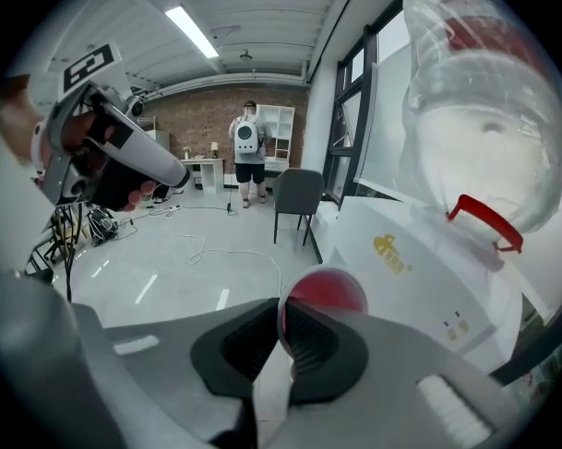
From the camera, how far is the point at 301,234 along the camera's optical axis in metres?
1.740

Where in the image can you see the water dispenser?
[422,269]

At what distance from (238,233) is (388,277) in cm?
162.3

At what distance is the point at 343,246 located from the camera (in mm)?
229

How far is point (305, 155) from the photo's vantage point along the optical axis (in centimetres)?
255.2

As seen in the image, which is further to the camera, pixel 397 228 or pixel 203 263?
pixel 203 263

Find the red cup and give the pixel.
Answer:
(324, 289)

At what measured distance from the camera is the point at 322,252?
1.238 metres

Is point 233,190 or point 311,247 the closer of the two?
point 311,247

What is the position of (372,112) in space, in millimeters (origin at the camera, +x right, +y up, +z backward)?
(860, 1070, -986)

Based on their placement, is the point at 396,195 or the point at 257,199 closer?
the point at 396,195

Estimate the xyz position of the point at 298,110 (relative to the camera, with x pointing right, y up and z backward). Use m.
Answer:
(0.370, 2.470, -2.535)

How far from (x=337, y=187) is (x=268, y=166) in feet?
4.915

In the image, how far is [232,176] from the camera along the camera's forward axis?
3.242 m

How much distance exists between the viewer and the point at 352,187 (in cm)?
136.8

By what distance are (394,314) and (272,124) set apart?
10.730 feet

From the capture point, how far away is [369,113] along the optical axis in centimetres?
100.3

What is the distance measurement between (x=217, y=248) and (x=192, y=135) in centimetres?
314.1

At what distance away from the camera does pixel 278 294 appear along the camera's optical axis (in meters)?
0.958
